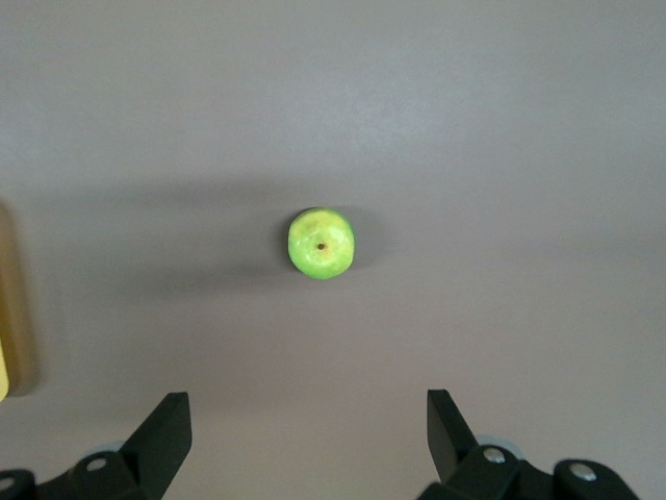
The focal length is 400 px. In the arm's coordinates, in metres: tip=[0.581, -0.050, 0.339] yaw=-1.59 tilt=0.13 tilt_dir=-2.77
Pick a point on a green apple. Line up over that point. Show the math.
Green apple: pixel (319, 233)
Going straight down, the gripper lands at: (309, 247)
Error right in the image ≈ 0.013 m
Error up in the image ≈ 0.013 m
Image right, in the arm's axes = (cos(yaw), sin(yaw)) = (cos(-1.59), sin(-1.59)) = (-0.019, -1.000)
Image up, in the arm's axes = (-sin(yaw), cos(yaw)) = (1.000, -0.019)
Move = error right × image right + error up × image up = 0.013 × (-0.019, -1.000) + 0.013 × (1.000, -0.019) = (0.013, -0.013) m
Target = tip + move = (0.581, -0.050) + (0.013, -0.013) = (0.594, -0.063) m
Distance to move = √(0.013² + (-0.013)²) = 0.018 m
Lined up to begin with (within 0.02 m)? 0.018 < 0.02, so yes
